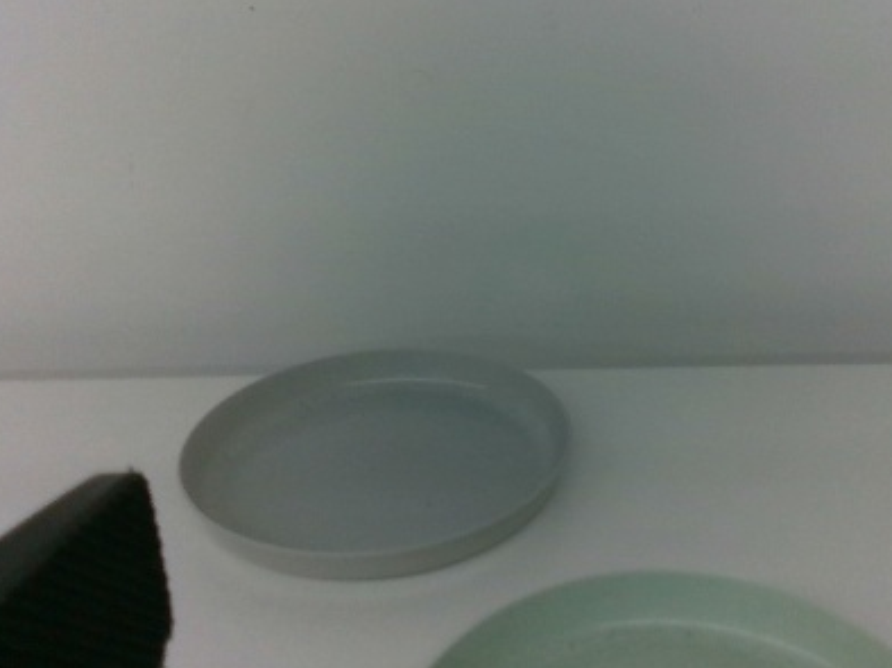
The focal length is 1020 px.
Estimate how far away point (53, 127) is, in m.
0.60
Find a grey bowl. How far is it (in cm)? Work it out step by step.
Pixel: (374, 463)
Edges: (179, 465), (562, 465)
Span in pixels = 562 − 179 = 383 px
Actual span ≈ 17.7 cm
Distance from the camera = focal length × actual span ÷ span in pixels = 1020 × 17.7 ÷ 383 = 47.1 cm
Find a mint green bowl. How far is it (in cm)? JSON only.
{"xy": [635, 630], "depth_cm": 39.8}
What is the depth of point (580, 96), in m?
0.61
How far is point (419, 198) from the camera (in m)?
0.63
